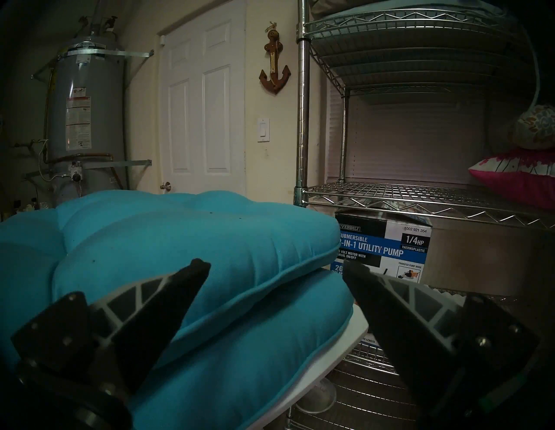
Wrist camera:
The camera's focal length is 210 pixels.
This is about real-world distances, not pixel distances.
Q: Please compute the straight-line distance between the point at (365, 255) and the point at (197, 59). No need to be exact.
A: 146 cm
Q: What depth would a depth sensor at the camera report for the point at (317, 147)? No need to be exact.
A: 93 cm
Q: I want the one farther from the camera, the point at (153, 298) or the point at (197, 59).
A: the point at (197, 59)
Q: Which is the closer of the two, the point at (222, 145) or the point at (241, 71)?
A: the point at (241, 71)
